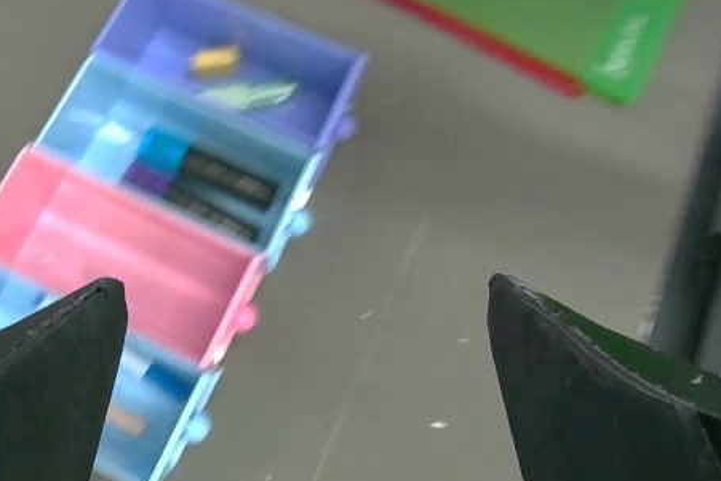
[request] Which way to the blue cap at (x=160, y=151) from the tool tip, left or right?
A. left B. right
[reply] A
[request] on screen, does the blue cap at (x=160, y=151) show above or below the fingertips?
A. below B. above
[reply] B
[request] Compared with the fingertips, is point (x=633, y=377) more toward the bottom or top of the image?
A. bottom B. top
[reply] A
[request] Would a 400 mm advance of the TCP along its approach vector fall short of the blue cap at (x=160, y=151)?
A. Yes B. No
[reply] B
